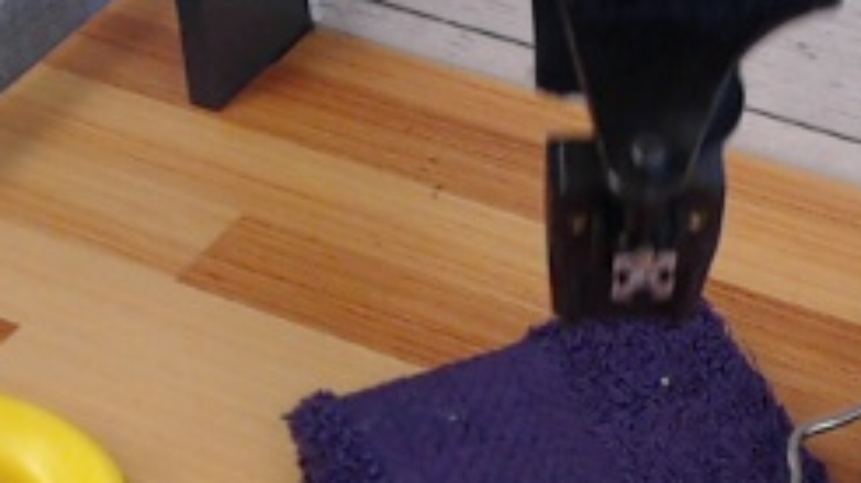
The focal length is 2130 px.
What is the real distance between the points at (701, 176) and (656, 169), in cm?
1.9
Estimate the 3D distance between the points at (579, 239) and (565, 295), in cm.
2.2
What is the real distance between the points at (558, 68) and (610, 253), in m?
0.075
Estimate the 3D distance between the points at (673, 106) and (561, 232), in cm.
3.1
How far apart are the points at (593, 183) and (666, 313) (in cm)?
5.1
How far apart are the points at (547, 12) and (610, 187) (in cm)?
7.5
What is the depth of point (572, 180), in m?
0.341
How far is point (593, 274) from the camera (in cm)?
37.5
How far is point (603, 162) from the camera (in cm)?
34.3
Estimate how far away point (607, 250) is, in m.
0.353
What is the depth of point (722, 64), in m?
0.336
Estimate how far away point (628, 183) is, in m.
0.324
